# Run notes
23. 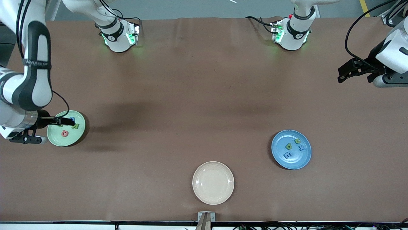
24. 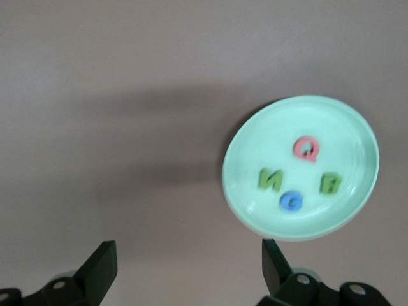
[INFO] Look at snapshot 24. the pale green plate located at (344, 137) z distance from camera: 32.5 cm
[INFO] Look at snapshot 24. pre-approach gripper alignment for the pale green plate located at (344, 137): right 19.7 cm, up 6.3 cm
